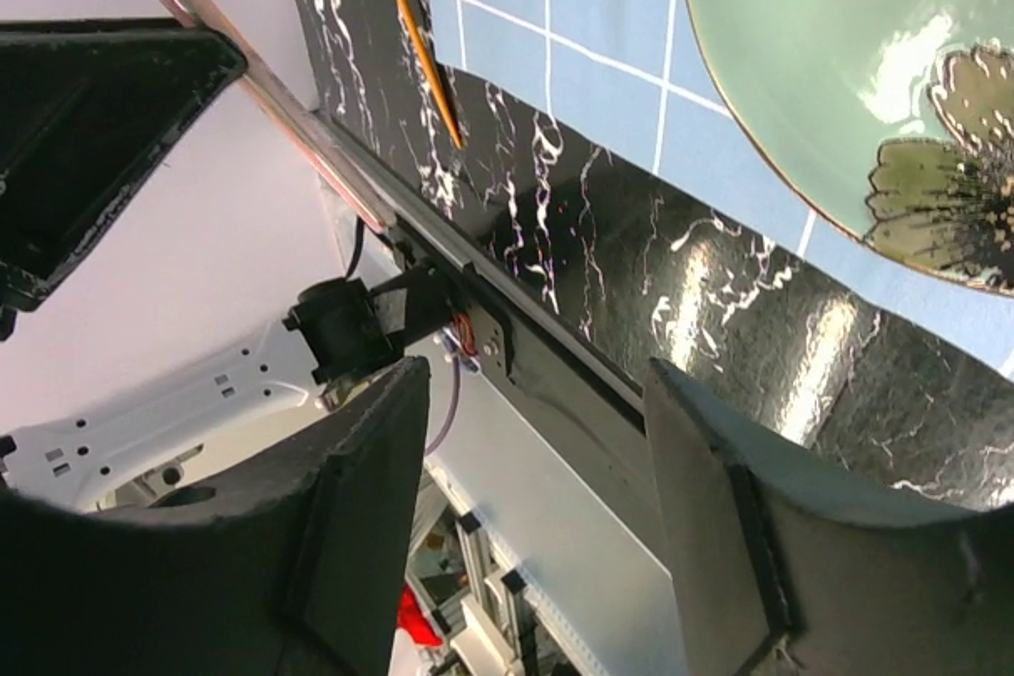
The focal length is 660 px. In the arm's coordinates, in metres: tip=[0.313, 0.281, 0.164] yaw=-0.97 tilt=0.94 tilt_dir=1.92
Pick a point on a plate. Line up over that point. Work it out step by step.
Plate: at (879, 15)
Spot straight below the gripper: (870, 179)
Gap right in the image ≈ -0.015 m
Gap up in the image ≈ 0.048 m
Image right, in the arm's axes = (cos(yaw), sin(yaw)) = (cos(-0.97), sin(-0.97)) = (0.565, -0.825)
Image up, in the arm's axes = (-sin(yaw), cos(yaw)) = (0.825, 0.565)
Move = gap right · image right + gap up · image up = -0.015 · (0.565, -0.825) + 0.048 · (0.825, 0.565) = (0.031, 0.039) m
New position = tip + move = (0.313, 0.281) + (0.031, 0.039) = (0.344, 0.320) m
Distance to move = √(0.031² + 0.039²) = 0.050 m
Already lined up (within 0.02 m)? 0.050 ≥ 0.02, so no
